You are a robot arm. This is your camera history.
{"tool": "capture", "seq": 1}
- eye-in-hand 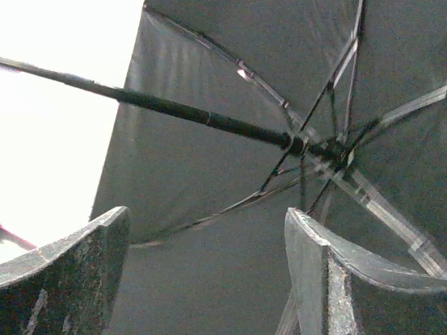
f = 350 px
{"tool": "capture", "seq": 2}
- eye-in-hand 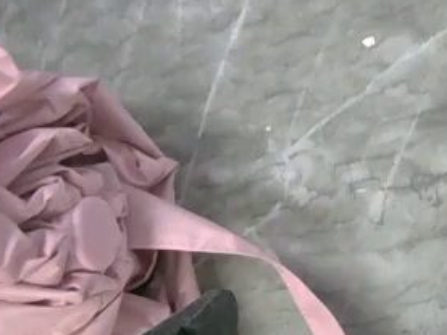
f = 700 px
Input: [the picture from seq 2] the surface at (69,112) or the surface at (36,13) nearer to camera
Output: The surface at (69,112).
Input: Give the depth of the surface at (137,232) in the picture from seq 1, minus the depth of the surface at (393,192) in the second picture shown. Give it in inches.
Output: 13.7 in.
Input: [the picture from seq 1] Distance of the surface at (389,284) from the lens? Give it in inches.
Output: 2.6 in.
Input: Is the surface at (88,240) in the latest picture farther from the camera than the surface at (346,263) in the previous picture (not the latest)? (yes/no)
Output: Yes.
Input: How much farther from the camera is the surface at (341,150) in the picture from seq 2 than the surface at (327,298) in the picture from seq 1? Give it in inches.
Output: 6.2 in.
